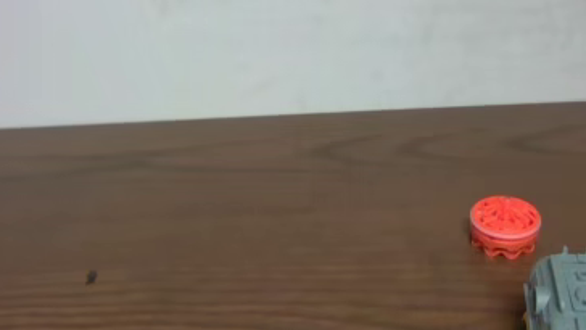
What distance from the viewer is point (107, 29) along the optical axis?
1.987ft

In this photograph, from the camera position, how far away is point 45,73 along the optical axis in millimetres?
640

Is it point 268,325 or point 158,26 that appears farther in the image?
point 158,26

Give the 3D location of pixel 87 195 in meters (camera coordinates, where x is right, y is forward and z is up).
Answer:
(-0.183, 0.516, -0.029)

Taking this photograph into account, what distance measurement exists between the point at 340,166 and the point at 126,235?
196 millimetres

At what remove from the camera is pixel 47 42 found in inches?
24.46

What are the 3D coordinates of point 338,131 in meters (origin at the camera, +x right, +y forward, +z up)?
(0.052, 0.576, 0.037)

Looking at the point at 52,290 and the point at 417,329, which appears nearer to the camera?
the point at 417,329

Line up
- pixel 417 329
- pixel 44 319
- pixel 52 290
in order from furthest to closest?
pixel 52 290 > pixel 44 319 > pixel 417 329

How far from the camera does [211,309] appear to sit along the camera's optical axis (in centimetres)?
35.9

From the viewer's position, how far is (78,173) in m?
0.558

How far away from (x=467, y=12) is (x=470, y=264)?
30.7cm

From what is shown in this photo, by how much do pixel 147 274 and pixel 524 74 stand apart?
44.5 cm

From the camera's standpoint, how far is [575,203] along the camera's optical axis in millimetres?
405

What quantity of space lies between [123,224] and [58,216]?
0.064m

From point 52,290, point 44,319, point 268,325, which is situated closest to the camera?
point 268,325

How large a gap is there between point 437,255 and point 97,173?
34.9cm

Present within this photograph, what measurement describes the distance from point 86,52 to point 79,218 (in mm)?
221

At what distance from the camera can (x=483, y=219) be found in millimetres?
368

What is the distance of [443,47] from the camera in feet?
1.858

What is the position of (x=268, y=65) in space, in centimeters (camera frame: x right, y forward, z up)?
(-2.5, 60.3, 11.1)

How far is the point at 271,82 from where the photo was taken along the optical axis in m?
0.612

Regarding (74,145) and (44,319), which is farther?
(74,145)
